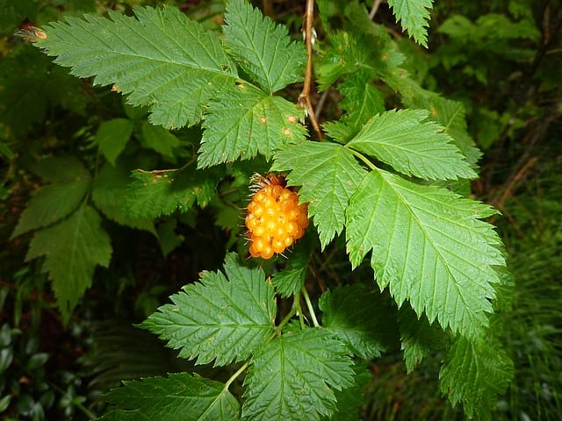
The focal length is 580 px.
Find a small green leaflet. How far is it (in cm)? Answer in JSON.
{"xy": [147, 60], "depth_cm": 17.4}
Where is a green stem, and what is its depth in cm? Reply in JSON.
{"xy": [310, 307], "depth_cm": 20.0}
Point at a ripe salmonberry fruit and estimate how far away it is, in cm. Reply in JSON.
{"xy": [274, 217], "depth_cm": 17.1}
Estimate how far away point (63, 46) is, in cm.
16.5
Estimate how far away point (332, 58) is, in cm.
21.4
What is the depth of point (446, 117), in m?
0.24
